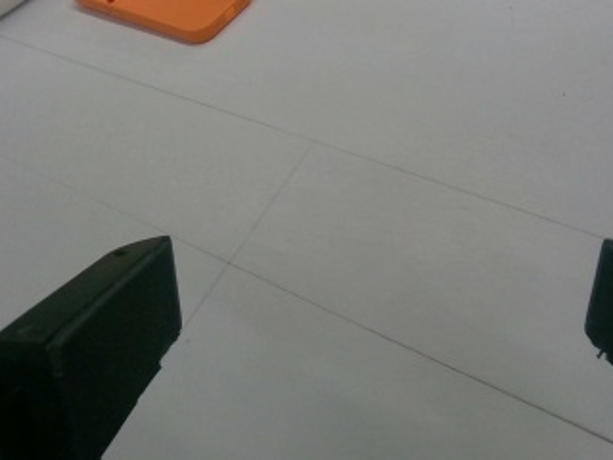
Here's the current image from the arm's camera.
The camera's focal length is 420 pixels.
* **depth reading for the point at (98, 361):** 6.8 cm
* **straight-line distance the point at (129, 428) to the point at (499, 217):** 20.4 cm
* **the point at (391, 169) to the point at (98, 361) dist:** 19.8 cm
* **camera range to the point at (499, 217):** 21.2 cm
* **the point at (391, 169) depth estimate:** 23.9 cm
